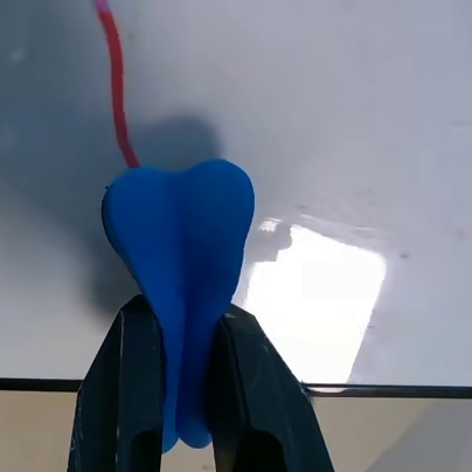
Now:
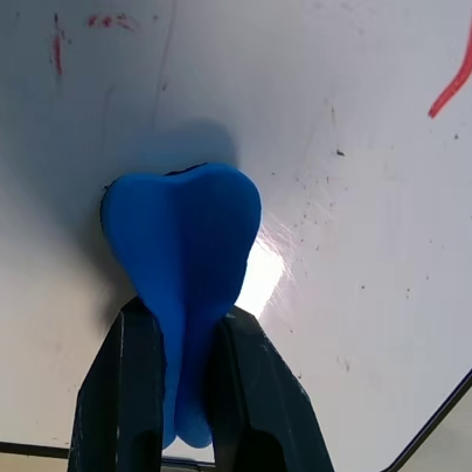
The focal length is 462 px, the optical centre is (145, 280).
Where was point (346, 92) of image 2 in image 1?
out of view
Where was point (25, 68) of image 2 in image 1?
out of view
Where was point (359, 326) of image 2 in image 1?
out of view
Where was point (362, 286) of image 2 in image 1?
out of view
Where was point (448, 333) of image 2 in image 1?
out of view
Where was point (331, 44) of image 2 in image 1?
out of view
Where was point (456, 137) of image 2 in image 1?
out of view
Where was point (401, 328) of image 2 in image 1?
out of view
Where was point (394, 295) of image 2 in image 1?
out of view
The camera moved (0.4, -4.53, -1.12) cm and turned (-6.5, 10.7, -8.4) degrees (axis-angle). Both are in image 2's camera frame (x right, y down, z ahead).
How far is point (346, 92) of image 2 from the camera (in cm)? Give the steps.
Same point in image 1: out of view, so can't triangulate
Depth by eye ≈ 11.0 cm
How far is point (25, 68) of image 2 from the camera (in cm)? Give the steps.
Same point in image 1: out of view, so can't triangulate
Depth by eye ≈ 10.0 cm
